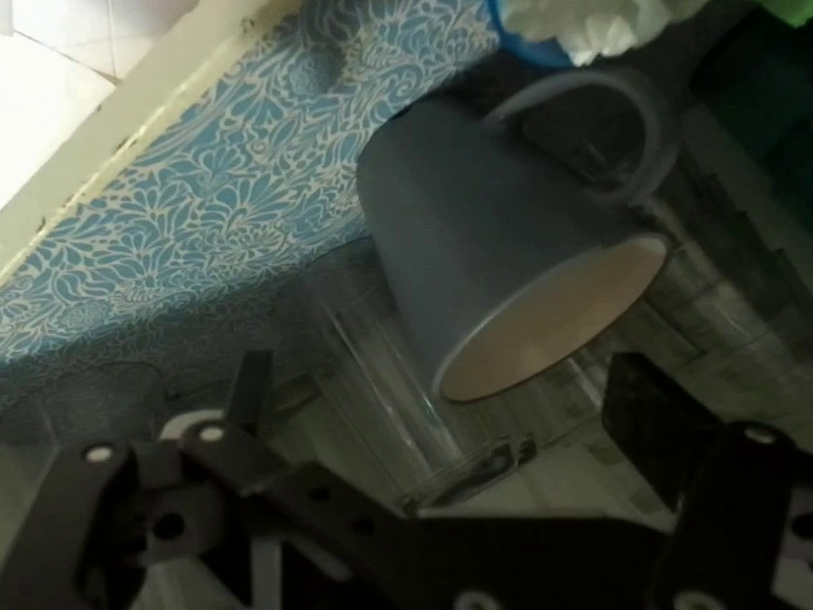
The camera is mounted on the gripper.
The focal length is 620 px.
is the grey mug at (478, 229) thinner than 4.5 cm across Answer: No
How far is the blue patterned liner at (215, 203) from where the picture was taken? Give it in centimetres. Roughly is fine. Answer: 24
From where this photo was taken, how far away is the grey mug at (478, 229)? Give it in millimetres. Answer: 203
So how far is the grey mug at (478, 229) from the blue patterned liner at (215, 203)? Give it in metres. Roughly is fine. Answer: 0.10
